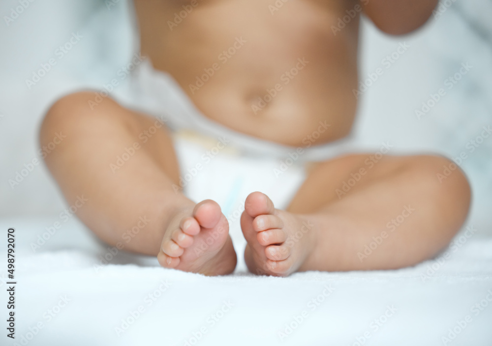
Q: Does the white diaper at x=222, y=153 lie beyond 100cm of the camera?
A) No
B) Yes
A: A) No
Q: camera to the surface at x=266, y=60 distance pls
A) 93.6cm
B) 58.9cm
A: B) 58.9cm
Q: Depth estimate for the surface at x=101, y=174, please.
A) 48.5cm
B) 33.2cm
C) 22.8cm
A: A) 48.5cm
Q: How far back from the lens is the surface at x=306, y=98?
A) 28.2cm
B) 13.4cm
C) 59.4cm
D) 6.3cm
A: C) 59.4cm
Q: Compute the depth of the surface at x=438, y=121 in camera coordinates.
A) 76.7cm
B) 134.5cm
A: A) 76.7cm
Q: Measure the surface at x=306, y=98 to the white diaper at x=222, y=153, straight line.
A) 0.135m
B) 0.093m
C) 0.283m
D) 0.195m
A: B) 0.093m
